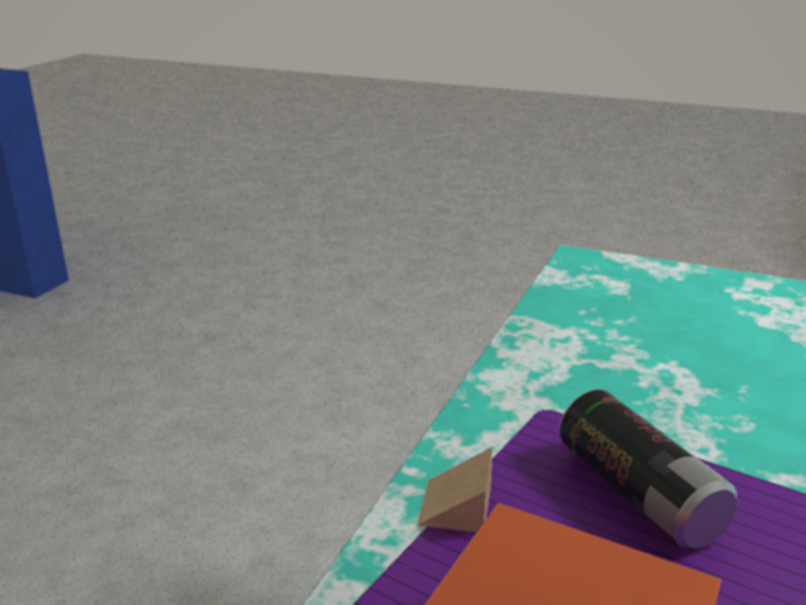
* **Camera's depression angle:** 26 degrees
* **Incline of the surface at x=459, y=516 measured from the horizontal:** 90 degrees
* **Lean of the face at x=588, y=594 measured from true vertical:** 90 degrees
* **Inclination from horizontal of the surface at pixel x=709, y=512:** 90 degrees
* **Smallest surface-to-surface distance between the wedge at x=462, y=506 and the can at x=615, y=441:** 6.5 cm
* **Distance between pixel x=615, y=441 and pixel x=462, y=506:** 11.8 cm
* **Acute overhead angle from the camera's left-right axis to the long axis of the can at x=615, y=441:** 64 degrees
